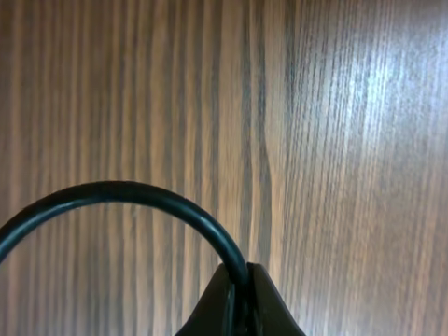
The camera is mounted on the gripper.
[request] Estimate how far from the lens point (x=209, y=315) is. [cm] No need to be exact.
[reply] About 6 centimeters
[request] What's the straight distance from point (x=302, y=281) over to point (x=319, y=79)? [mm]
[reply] About 122 millimeters
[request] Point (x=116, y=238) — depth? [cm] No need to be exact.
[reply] About 17 centimeters
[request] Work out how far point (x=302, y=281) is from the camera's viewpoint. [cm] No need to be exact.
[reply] About 18 centimeters
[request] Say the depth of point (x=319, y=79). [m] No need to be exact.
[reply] About 0.18 meters
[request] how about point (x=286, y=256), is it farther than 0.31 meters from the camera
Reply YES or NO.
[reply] NO
